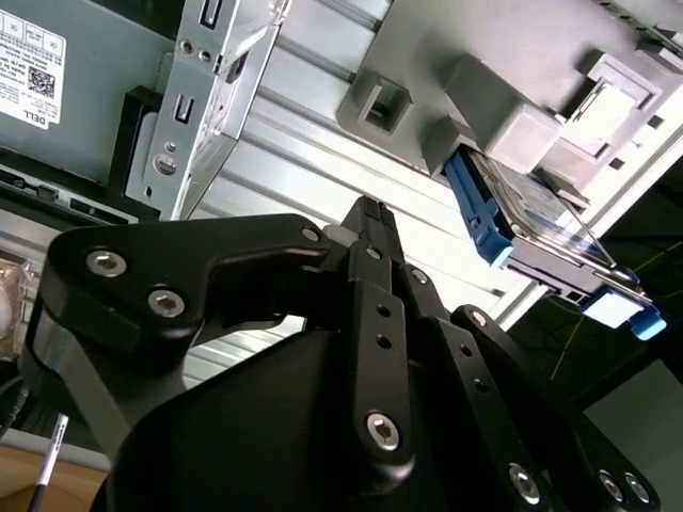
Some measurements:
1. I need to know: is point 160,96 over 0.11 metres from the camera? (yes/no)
yes
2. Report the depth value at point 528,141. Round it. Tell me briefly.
Roughly 0.20 metres.
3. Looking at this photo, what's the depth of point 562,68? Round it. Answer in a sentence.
That's 0.31 metres.
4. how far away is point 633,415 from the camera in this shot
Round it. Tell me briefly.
1.63 metres.
